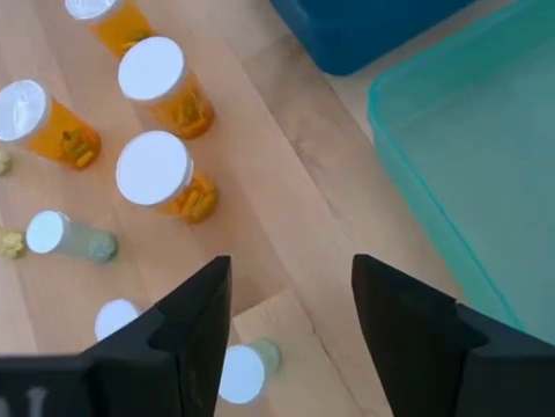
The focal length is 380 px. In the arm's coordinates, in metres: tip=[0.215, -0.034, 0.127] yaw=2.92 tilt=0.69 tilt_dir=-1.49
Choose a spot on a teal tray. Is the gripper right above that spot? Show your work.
Teal tray: at (500, 111)
Where the gripper would land: (327, 299)
Offset right in the image ~ 0.114 m
Offset up in the image ~ 0.113 m
Image right, in the arm's axes = (cos(yaw), sin(yaw)) = (cos(2.92), sin(2.92)) = (-0.976, 0.220)
Image up, in the arm's axes = (-sin(yaw), cos(yaw)) = (-0.220, -0.976)
Move = offset right * image right + offset up * image up = 0.114 * (-0.976, 0.220) + 0.113 * (-0.220, -0.976) = (-0.136, -0.085) m
Goal = tip + move = (0.215, -0.034) + (-0.136, -0.085) = (0.079, -0.119) m
Length of the move = sqrt((-0.136)**2 + (-0.085)**2) = 0.160 m
Lined up (within 0.02 m)? 0.160 >= 0.02, so no
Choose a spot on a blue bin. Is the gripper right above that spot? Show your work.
Blue bin: at (348, 30)
Where the gripper would land: (327, 299)
Offset right in the image ~ 0.023 m
Offset up in the image ~ 0.148 m
Image right, in the arm's axes = (cos(yaw), sin(yaw)) = (cos(2.92), sin(2.92)) = (-0.976, 0.220)
Image up, in the arm's axes = (-sin(yaw), cos(yaw)) = (-0.220, -0.976)
Move = offset right * image right + offset up * image up = 0.023 * (-0.976, 0.220) + 0.148 * (-0.220, -0.976) = (-0.055, -0.139) m
Goal = tip + move = (0.215, -0.034) + (-0.055, -0.139) = (0.160, -0.173) m
Length of the move = sqrt((-0.055)**2 + (-0.139)**2) = 0.149 m
Lined up (within 0.02 m)? 0.149 >= 0.02, so no
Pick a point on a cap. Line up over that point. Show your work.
Cap: at (156, 162)
Where the gripper would land: (327, 299)
Offset right in the image ~ -0.083 m
Offset up in the image ~ 0.069 m
Image right, in the arm's axes = (cos(yaw), sin(yaw)) = (cos(2.92), sin(2.92)) = (-0.976, 0.220)
Image up, in the arm's axes = (-sin(yaw), cos(yaw)) = (-0.220, -0.976)
Move = offset right * image right + offset up * image up = -0.083 * (-0.976, 0.220) + 0.069 * (-0.220, -0.976) = (0.066, -0.086) m
Goal = tip + move = (0.215, -0.034) + (0.066, -0.086) = (0.281, -0.120) m
Length of the move = sqrt(0.066**2 + (-0.086)**2) = 0.108 m
Already lined up (within 0.02 m)? 0.108 >= 0.02, so no
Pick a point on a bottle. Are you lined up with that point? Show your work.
Bottle: at (30, 121)
Where the gripper would land: (327, 299)
Offset right in the image ~ -0.175 m
Offset up in the image ~ 0.107 m
Image right, in the arm's axes = (cos(yaw), sin(yaw)) = (cos(2.92), sin(2.92)) = (-0.976, 0.220)
Image up, in the arm's axes = (-sin(yaw), cos(yaw)) = (-0.220, -0.976)
Move = offset right * image right + offset up * image up = -0.175 * (-0.976, 0.220) + 0.107 * (-0.220, -0.976) = (0.147, -0.143) m
Goal = tip + move = (0.215, -0.034) + (0.147, -0.143) = (0.362, -0.177) m
Length of the move = sqrt(0.147**2 + (-0.143)**2) = 0.205 m
Lined up (within 0.02 m)? 0.205 >= 0.02, so no
